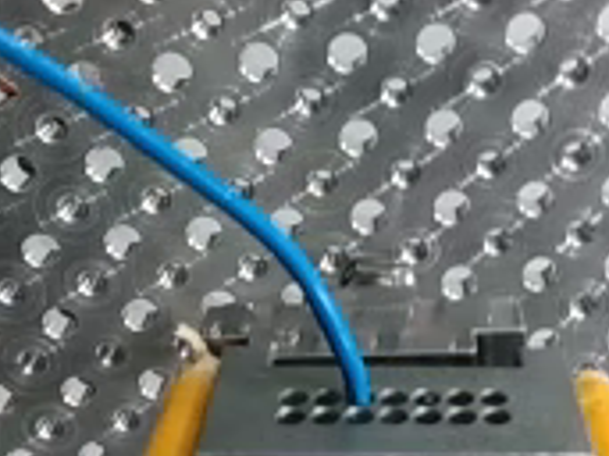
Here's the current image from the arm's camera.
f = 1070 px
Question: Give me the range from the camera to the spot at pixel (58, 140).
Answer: 0.254 meters

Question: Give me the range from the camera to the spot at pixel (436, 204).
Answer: 0.255 meters

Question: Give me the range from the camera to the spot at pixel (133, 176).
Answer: 0.256 meters

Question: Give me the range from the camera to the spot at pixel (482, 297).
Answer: 0.263 meters

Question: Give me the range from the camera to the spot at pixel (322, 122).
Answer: 0.248 meters

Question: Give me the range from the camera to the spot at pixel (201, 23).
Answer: 0.243 meters

